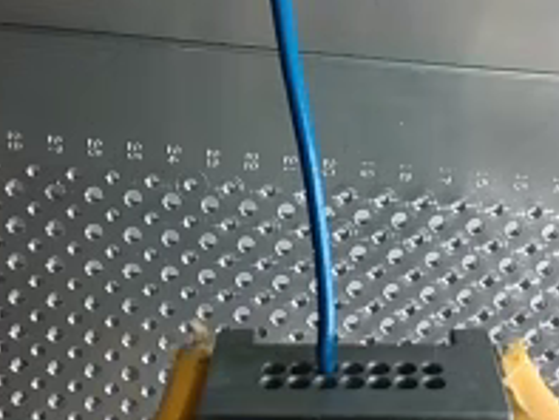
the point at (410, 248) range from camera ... 448 mm
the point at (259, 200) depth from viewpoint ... 447 mm
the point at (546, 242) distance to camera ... 443 mm
